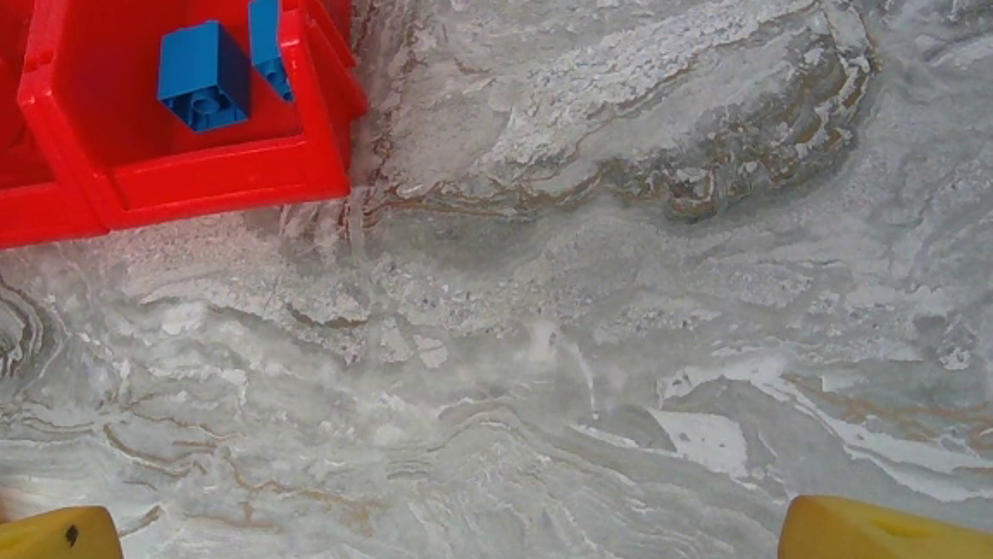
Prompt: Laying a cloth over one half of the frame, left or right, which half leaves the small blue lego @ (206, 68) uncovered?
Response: right

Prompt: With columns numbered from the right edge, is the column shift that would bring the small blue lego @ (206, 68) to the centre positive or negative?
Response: negative

